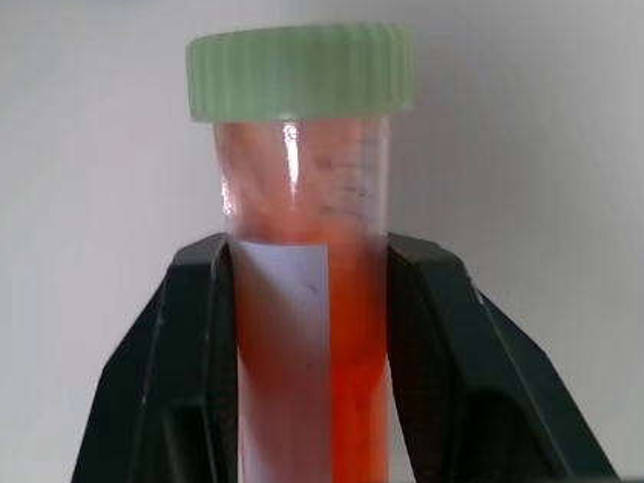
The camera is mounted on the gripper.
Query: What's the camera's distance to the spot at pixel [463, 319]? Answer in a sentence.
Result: The depth of the spot at pixel [463, 319] is 7.4 cm.
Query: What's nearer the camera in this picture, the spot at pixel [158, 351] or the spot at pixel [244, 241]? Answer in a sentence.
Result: Of the spot at pixel [158, 351] and the spot at pixel [244, 241], the lower depth value goes to the spot at pixel [158, 351].
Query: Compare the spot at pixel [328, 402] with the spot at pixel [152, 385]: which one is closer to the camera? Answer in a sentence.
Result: When the spot at pixel [328, 402] and the spot at pixel [152, 385] are compared by distance to the camera, the closer is the spot at pixel [152, 385].
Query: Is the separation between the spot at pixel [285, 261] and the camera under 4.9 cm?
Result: No
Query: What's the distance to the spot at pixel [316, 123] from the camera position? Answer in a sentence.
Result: From the lens, the spot at pixel [316, 123] is about 8.1 cm away.
